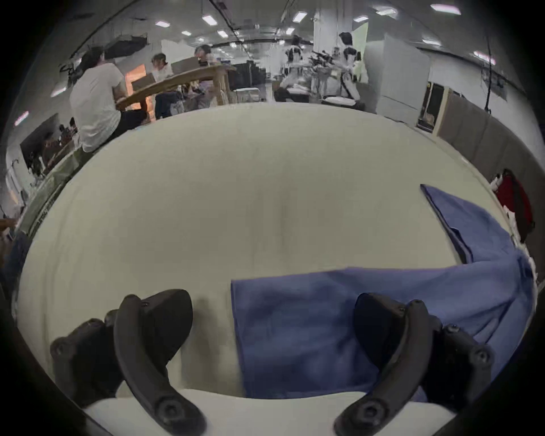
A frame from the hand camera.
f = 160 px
Which one is less deep in the scene, the spot at pixel 232,319 or the spot at pixel 264,198?
A) the spot at pixel 232,319
B) the spot at pixel 264,198
-> A) the spot at pixel 232,319
Estimate the distance from the camera to the spot at pixel 359,219.
A) 2.4 inches
B) 4.8 inches
-> B) 4.8 inches
How much more distant than the spot at pixel 399,272 is the spot at pixel 396,130?
A) 11.2 inches
B) 24.3 inches
-> A) 11.2 inches
